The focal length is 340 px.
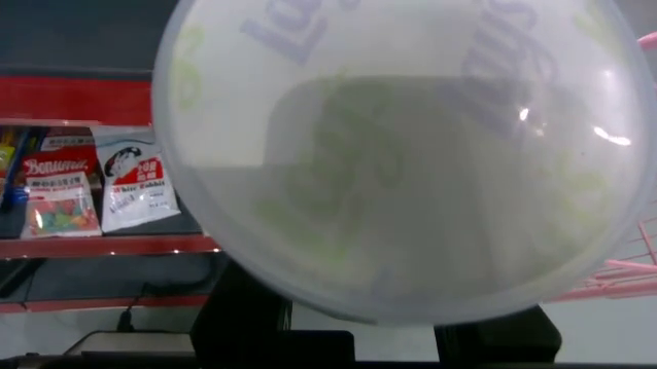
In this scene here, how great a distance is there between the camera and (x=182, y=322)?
1012 mm

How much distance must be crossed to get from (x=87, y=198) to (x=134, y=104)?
0.46 meters

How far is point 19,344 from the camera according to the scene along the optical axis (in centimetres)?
92.1

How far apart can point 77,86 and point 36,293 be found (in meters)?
0.99

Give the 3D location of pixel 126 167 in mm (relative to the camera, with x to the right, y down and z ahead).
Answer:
(-386, -33, 632)

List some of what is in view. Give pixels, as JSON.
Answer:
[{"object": "translucent lid", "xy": [401, 154]}]

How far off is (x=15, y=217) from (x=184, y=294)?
47.5 centimetres

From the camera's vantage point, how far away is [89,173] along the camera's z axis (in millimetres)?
621

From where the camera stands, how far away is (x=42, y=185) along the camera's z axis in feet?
1.98

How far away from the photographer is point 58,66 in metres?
0.26

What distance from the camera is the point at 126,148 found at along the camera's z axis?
0.64m

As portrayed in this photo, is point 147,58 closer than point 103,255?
Yes

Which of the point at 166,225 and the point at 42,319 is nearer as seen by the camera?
the point at 166,225

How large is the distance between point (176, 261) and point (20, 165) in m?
0.47

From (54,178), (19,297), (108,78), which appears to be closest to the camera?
(108,78)

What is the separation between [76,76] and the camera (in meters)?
0.26

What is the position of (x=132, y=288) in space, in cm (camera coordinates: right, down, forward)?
(-56.7, 30.0, 95.5)

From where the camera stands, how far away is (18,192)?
620 millimetres
